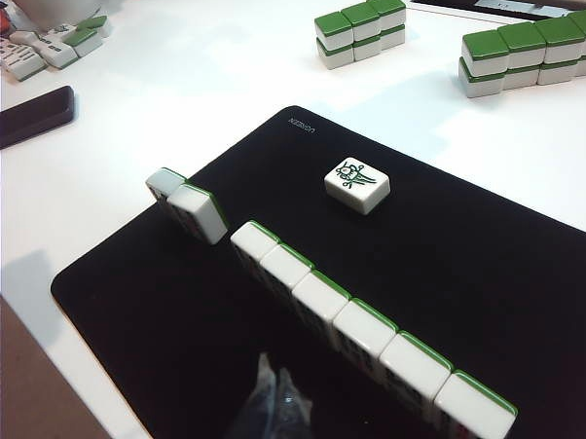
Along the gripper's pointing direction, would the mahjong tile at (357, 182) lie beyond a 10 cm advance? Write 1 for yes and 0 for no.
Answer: 1
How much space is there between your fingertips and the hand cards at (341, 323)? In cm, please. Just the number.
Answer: 15.6
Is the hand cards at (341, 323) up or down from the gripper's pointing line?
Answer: down
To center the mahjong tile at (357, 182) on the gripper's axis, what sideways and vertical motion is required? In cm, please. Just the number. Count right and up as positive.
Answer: (3.6, -8.6)
